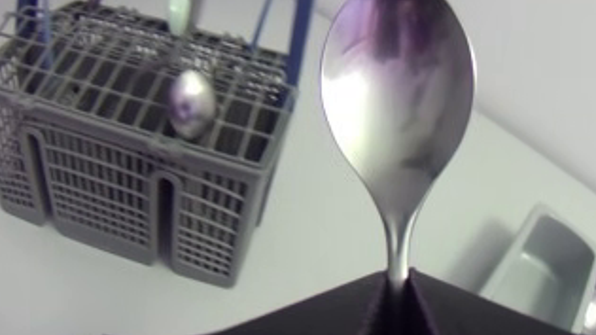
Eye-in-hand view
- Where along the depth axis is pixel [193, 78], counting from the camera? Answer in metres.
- 0.224 metres.
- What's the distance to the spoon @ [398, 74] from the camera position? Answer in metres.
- 0.106 metres.
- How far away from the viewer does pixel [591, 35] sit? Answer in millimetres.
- 508 millimetres.
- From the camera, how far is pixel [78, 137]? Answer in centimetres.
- 22.9 centimetres.
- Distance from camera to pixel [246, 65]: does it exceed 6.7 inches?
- Yes.
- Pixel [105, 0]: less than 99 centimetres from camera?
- Yes.
